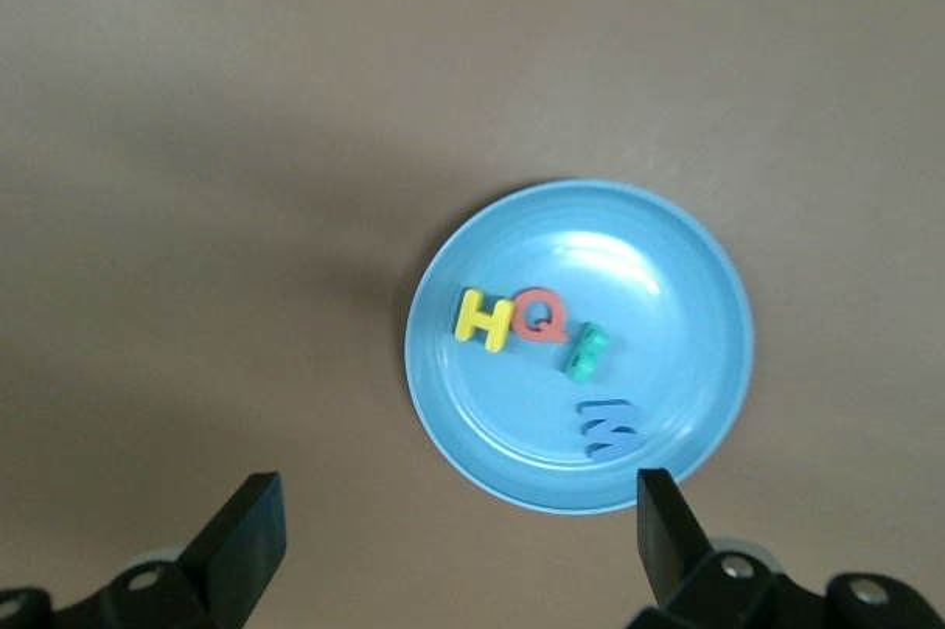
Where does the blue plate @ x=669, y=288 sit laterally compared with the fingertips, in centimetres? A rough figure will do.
Maybe 11 cm right.
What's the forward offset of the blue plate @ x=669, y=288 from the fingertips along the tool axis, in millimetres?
195 mm along the approach axis.
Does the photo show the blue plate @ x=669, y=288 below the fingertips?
No.
